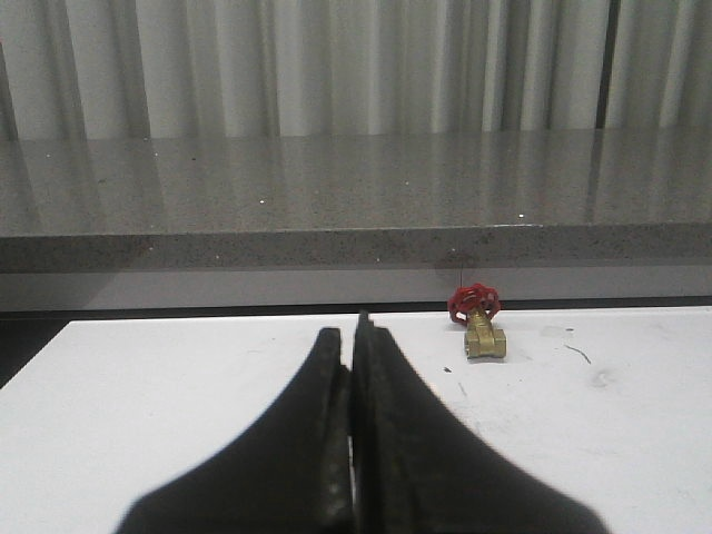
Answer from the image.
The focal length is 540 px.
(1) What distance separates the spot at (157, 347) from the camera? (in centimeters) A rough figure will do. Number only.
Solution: 53
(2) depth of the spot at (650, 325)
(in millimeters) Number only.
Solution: 542
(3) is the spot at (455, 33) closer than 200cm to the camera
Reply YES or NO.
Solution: YES.
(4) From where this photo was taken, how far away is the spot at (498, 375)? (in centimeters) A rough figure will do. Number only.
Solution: 47
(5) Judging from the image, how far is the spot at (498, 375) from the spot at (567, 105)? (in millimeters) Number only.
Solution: 865
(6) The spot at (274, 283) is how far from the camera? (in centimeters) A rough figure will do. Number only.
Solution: 59
